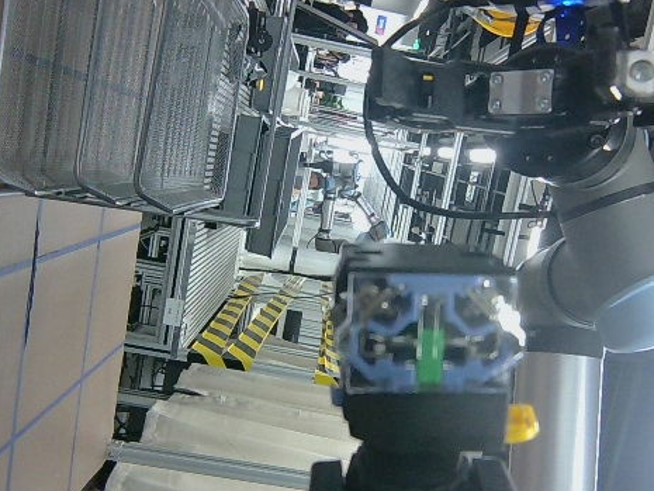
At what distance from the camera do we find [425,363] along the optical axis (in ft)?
0.406

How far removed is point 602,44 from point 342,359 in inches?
9.41

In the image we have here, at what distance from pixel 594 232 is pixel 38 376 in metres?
0.774

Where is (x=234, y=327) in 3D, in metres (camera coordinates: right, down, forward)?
(-0.344, 0.304, 2.432)

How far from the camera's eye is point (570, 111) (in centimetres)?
30.5

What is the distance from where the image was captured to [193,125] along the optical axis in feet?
2.651

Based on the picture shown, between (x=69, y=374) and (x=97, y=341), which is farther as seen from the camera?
(x=97, y=341)

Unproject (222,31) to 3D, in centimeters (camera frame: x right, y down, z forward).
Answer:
(-13.4, -27.7, 86.0)

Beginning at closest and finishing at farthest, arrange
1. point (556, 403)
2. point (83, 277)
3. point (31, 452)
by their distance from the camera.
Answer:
point (556, 403), point (31, 452), point (83, 277)

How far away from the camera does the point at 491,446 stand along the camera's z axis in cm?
12.7

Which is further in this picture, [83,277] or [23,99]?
[83,277]

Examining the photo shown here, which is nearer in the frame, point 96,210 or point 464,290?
point 464,290

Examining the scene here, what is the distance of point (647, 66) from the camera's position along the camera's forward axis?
282mm

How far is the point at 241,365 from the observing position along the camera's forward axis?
2050 millimetres

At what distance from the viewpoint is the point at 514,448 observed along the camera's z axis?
1.813 ft

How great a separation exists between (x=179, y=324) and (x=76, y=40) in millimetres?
1268

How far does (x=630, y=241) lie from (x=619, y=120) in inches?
4.95

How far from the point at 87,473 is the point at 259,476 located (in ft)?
1.097

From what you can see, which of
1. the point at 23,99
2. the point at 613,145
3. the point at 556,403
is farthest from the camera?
the point at 23,99

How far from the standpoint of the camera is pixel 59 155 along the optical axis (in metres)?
0.781

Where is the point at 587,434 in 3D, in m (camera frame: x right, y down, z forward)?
(0.220, 0.160, 0.539)

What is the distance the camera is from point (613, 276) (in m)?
0.436

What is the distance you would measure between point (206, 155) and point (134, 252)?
0.460 metres
